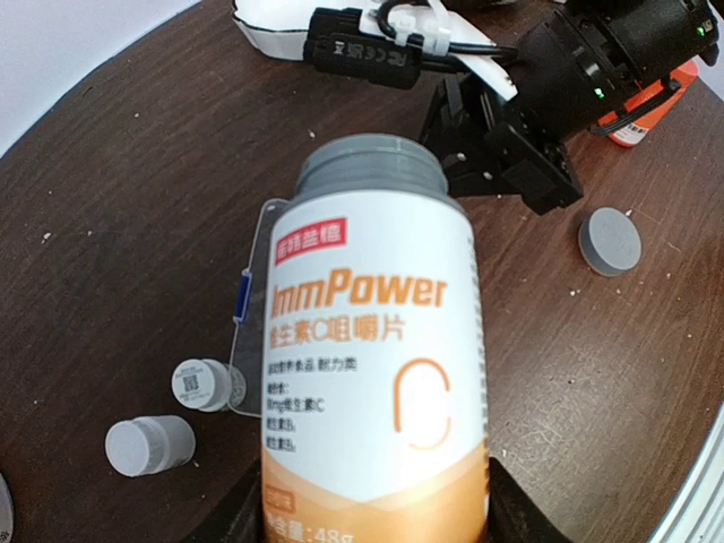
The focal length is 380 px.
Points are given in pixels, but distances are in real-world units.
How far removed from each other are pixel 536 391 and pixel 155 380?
0.253m

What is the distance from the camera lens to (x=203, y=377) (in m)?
0.176

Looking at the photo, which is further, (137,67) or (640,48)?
(137,67)

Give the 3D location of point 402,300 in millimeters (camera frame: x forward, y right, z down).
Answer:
(68, 5, 3)

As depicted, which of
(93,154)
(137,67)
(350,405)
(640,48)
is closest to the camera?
(350,405)

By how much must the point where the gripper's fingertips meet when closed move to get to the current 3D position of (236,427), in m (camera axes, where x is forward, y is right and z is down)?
(0.122, -0.085, 0.036)

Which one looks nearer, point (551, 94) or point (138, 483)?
point (551, 94)

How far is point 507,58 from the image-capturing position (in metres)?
0.147

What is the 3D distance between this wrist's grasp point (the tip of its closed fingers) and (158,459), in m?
0.139

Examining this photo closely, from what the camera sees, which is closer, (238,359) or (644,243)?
(238,359)

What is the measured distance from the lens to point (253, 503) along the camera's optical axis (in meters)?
0.073

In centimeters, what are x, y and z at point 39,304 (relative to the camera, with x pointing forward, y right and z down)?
(23.2, -27.4, 1.8)

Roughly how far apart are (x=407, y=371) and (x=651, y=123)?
35.3 cm

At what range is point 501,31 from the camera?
1.117ft

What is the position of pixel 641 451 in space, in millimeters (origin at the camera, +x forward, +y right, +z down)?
(214, 200, 125)

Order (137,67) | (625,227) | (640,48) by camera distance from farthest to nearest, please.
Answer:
1. (137,67)
2. (625,227)
3. (640,48)

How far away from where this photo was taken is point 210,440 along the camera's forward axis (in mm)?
212

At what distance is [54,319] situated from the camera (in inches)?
9.03

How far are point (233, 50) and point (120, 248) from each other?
224 millimetres

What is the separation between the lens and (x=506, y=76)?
149mm

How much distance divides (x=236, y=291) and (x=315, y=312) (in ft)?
0.623

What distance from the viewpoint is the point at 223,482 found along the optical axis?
0.204 metres

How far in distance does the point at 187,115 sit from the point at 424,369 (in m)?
0.325

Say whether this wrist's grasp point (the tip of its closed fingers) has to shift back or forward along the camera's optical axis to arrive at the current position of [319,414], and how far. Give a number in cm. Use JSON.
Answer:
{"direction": "back", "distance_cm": 3.0}

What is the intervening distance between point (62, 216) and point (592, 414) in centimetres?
45.1

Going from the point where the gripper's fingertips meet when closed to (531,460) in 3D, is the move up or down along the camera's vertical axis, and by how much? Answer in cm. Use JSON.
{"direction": "down", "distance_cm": 6.2}

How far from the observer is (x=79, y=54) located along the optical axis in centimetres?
30.2
